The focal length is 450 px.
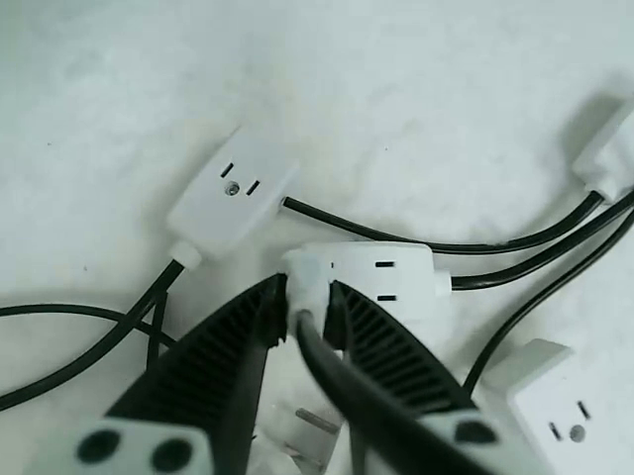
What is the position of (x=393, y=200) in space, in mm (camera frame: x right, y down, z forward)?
(27, -15, 181)

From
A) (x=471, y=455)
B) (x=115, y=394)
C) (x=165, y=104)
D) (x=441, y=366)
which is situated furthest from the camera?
(x=165, y=104)

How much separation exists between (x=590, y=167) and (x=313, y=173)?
0.367ft

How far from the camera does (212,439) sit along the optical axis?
0.251 feet

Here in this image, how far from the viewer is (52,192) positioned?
176 mm

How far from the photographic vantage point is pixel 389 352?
0.101 m

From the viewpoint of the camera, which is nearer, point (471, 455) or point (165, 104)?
point (471, 455)

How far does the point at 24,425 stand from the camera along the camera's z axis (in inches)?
6.19

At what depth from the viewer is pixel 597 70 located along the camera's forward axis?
0.198 metres

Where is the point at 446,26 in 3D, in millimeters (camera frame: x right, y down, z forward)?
(53, -95, 200)

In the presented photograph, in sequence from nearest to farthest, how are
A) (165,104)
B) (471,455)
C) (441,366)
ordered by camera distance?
(471,455)
(441,366)
(165,104)

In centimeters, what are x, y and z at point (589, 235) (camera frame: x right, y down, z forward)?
(10.2, -0.1, 17.4)

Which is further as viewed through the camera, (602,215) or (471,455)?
(602,215)

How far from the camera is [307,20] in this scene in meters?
0.198

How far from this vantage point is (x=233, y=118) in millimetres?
186

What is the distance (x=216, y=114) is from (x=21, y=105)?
0.080 meters

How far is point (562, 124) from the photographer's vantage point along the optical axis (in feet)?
0.628

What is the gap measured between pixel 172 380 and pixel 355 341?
0.041 m

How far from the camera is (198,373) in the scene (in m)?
0.092

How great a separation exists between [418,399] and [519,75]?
6.44 inches

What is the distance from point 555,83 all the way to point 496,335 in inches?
4.49

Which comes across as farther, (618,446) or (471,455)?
(618,446)

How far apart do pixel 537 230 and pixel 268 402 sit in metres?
0.124
